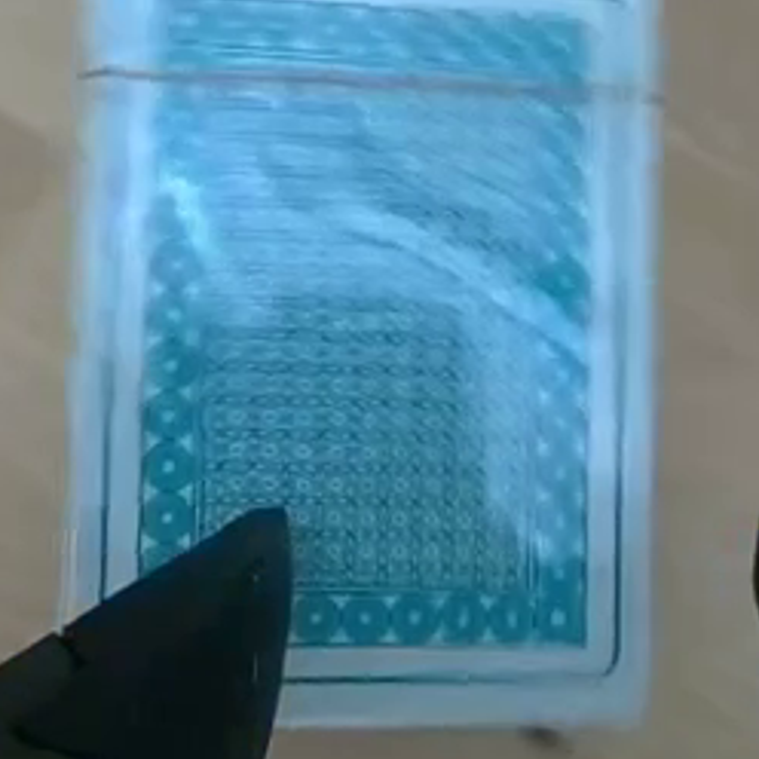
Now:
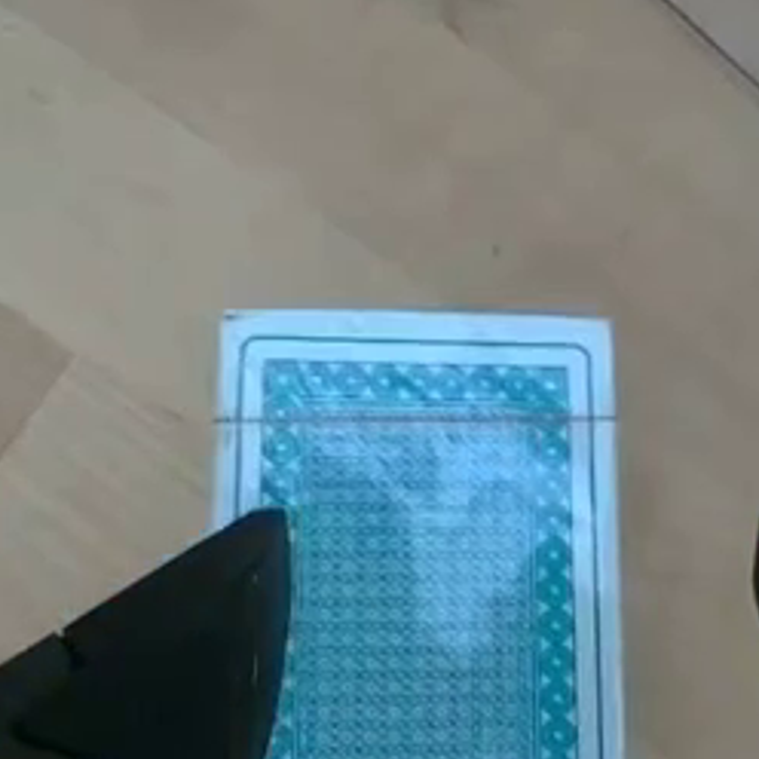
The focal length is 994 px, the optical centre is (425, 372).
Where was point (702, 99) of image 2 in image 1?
out of view
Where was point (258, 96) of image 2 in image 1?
out of view
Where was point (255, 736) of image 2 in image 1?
on the gripper
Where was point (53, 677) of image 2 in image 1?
on the gripper
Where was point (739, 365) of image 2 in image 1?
out of view
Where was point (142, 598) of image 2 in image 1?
on the gripper
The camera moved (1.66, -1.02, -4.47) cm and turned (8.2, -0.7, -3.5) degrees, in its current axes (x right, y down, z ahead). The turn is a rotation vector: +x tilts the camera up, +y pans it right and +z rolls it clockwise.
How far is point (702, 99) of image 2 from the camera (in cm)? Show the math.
Match in image 1: out of view, so can't triangulate
Estimated depth ≈ 20.8 cm
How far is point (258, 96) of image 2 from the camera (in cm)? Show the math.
Match in image 1: out of view, so can't triangulate
Estimated depth ≈ 19.4 cm
